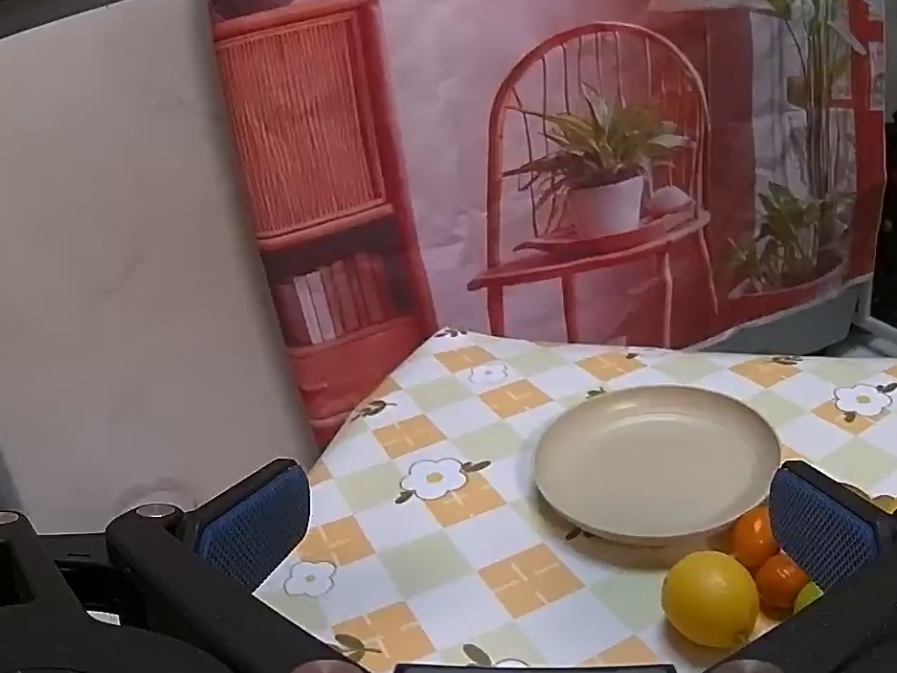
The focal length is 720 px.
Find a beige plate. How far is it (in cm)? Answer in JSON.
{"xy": [648, 461], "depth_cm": 57.4}
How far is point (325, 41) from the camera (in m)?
0.847
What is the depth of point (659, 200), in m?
1.184
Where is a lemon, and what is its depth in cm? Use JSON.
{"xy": [706, 591], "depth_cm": 38.8}
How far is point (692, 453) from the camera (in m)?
0.577
